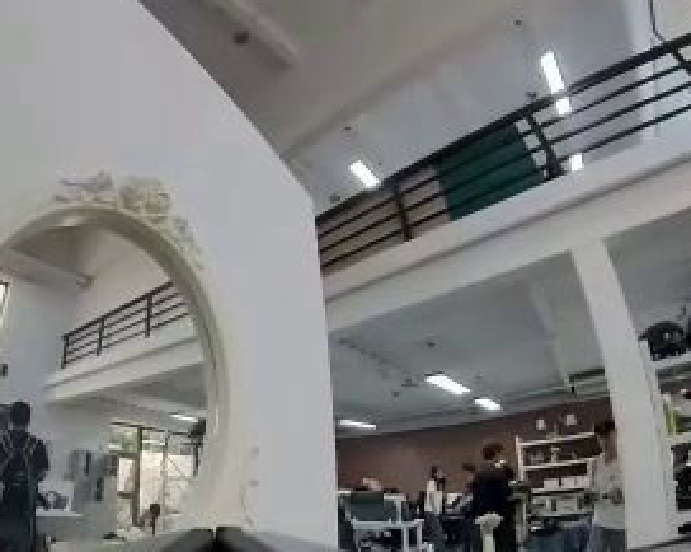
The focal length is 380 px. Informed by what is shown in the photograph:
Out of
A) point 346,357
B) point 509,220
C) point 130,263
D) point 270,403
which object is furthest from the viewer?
point 346,357

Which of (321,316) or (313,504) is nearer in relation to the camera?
(313,504)

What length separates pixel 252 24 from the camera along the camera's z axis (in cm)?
406.3

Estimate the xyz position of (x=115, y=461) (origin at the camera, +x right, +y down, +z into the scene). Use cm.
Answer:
(-31.4, 26.4, 43.4)

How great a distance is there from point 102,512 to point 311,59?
201.56 inches

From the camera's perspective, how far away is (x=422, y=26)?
12.806ft

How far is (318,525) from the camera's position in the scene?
0.794 m

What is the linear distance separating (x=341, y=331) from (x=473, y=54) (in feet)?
11.233

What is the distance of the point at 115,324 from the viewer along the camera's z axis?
52.4 centimetres

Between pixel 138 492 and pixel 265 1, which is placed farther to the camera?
pixel 265 1

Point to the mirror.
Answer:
(69,382)

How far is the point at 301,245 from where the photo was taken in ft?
3.844

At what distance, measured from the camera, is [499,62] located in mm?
4402

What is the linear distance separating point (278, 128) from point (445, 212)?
99.16 inches

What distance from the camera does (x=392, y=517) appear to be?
16.155 ft

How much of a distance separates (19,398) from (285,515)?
0.568 metres

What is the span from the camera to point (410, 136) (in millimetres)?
5125

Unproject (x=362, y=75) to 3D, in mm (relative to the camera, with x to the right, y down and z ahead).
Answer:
(264, -2142, 4155)
